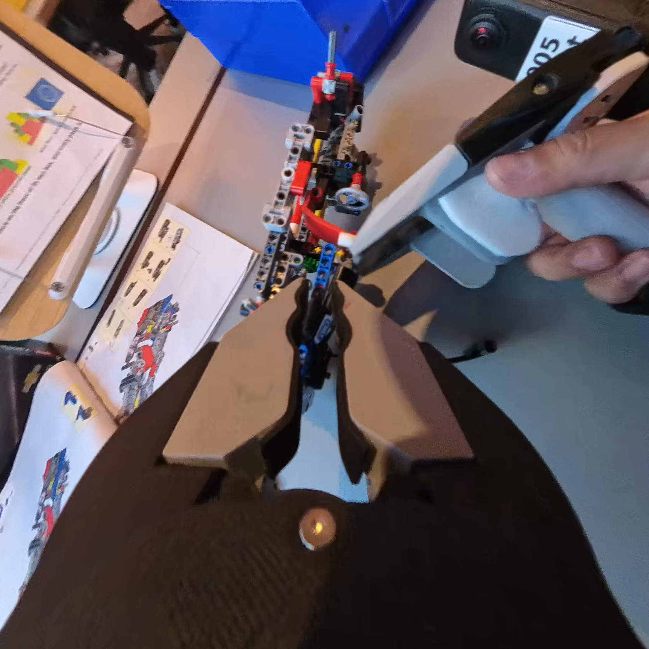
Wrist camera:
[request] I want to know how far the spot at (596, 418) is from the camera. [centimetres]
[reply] 18.0 cm
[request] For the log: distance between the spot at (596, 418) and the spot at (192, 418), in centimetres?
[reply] 21.6 cm
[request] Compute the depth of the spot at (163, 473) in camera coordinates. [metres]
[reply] 0.062 m
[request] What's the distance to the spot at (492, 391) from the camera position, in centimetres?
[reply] 20.6 cm
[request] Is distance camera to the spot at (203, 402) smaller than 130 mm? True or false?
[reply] true
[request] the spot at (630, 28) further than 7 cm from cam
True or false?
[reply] true
